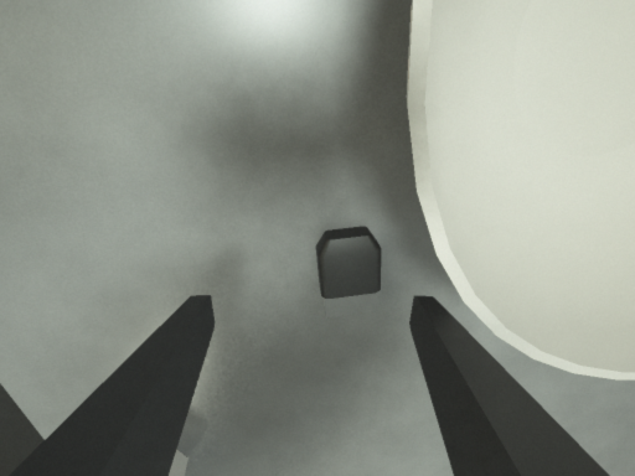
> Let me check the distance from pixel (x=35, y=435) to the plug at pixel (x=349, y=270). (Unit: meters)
1.379 meters.
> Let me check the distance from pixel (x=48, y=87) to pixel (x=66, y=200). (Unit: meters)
0.035 meters.
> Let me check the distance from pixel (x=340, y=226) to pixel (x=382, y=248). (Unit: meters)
0.020 meters.
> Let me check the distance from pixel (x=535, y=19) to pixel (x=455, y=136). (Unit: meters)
0.044 meters.
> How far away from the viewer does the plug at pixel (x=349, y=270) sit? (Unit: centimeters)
12.6 centimeters.
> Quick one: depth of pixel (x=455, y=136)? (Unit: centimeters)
10.0 centimeters.
